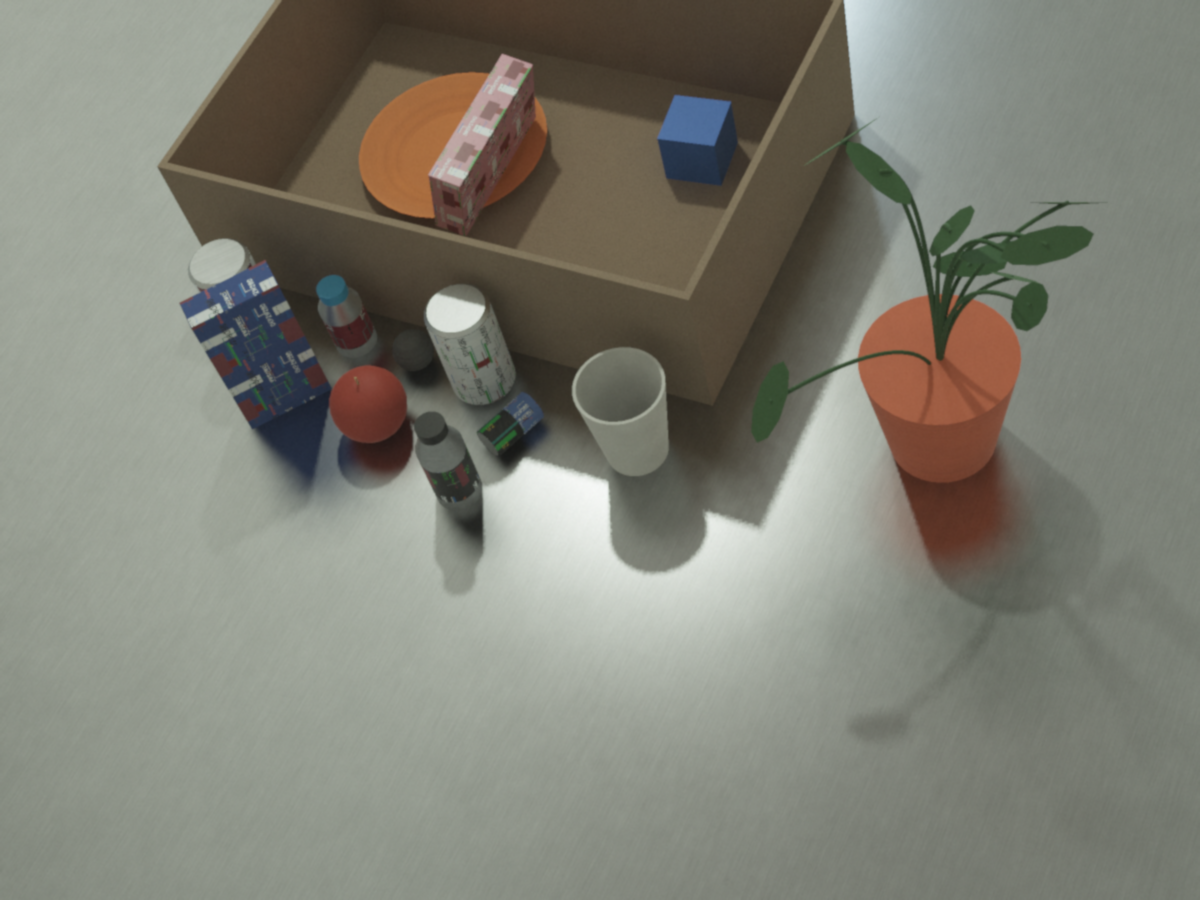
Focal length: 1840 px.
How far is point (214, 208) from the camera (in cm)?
191.0
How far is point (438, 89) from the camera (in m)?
2.094
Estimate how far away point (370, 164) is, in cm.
204.7
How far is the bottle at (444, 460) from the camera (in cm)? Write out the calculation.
Physical span ≈ 4.6 cm
Endpoints: (423, 470), (467, 450)
Apparent span = √((467 − 423)² + (470 − 450)²) = 48 px
Distance = focal length × physical span / apparent span = 1840 × 4.6 / 48 = 176.3 cm
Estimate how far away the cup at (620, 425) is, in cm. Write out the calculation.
Physical span ≈ 12.2 cm
Endpoints: (616, 348), (623, 473)
Apparent span = √((623 − 616)² + (473 − 348)²) = 125 px
Distance = focal length × physical span / apparent span = 1840 × 12.2 / 125 = 179.6 cm
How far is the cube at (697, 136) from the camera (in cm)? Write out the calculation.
Physical span ≈ 8.7 cm
Endpoints: (692, 181), (702, 98)
Apparent span = √((702 − 692)² + (181 − 98)²) = 84 px
Distance = focal length × physical span / apparent span = 1840 × 8.7 / 84 = 190.6 cm
